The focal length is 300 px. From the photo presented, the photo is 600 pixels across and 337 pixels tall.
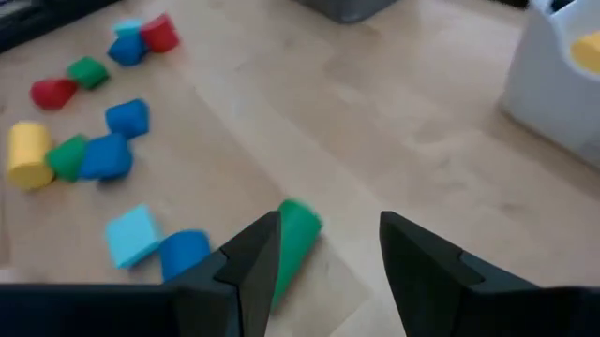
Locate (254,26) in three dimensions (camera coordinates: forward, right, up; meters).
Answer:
(0.363, -0.058, 0.172)

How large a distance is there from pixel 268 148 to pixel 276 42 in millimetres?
152

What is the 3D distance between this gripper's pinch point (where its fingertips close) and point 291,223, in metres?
0.069

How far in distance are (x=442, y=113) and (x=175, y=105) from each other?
0.798ft

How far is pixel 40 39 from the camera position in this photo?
0.438 metres

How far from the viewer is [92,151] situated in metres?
0.247

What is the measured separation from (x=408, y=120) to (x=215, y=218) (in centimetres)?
16.5

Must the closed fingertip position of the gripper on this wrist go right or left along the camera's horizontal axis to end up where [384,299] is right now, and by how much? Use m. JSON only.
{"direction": "right", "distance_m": 0.035}

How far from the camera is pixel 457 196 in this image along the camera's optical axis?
0.645 feet

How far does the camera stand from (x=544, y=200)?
18.5 centimetres

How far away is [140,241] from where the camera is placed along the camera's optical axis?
0.195 meters

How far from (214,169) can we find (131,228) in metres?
0.072

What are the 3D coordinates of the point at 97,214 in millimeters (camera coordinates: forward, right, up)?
(235, -161, -35)

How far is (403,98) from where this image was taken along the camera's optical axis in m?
0.254

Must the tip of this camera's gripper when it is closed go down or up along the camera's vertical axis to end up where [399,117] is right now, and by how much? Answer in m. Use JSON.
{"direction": "up", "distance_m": 0.060}

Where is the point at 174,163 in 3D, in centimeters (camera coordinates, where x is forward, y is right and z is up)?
(25.4, -10.7, 0.5)

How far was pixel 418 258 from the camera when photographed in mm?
76

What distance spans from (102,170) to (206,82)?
0.432 ft

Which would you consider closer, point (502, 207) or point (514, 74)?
point (502, 207)

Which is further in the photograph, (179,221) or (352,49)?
(352,49)

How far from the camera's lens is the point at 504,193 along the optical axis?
0.631 feet

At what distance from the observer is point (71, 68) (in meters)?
0.331

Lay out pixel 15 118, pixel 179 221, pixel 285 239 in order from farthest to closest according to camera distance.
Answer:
pixel 15 118, pixel 179 221, pixel 285 239

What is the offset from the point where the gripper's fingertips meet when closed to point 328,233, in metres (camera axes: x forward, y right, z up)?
(0.087, 0.006, -0.023)

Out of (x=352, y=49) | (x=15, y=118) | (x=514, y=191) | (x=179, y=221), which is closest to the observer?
(x=514, y=191)

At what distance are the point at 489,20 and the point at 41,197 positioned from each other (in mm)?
443

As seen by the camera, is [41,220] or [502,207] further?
[41,220]
